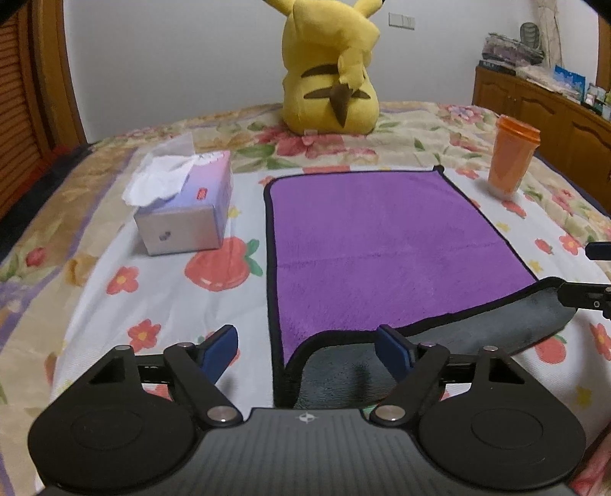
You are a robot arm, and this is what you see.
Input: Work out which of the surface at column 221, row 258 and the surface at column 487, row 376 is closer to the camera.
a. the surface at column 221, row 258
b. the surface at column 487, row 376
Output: b
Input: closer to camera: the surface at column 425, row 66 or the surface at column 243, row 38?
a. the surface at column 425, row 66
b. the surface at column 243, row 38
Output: b
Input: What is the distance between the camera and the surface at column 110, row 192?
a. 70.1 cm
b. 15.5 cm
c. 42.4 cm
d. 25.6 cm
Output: c
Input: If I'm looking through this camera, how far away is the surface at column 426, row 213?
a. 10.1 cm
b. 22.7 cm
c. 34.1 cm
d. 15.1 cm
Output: c
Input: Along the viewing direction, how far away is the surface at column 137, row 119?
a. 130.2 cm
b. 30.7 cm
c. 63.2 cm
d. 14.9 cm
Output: a
